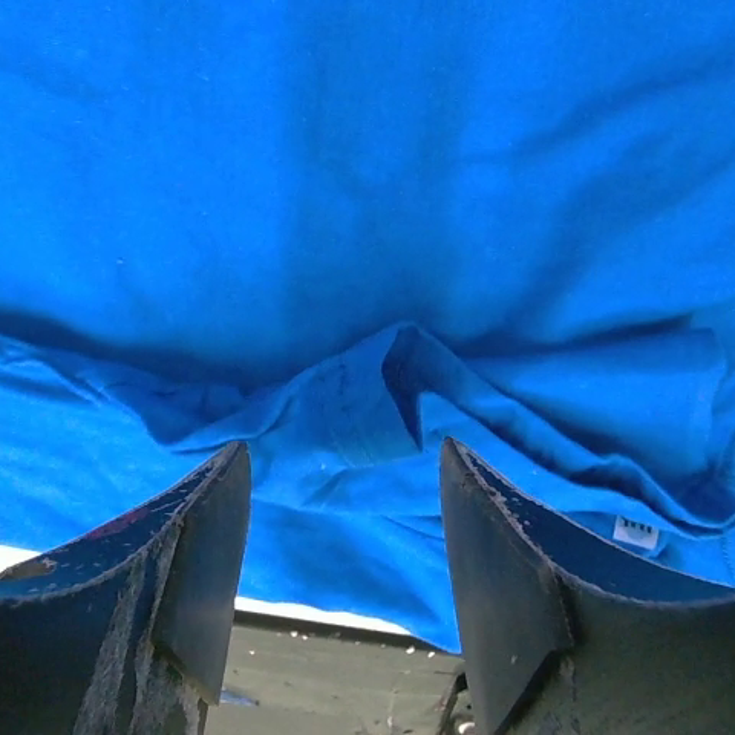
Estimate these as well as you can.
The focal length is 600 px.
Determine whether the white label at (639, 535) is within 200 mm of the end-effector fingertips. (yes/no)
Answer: Yes
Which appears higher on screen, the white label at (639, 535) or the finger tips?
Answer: The finger tips
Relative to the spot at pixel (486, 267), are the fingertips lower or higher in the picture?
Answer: Lower
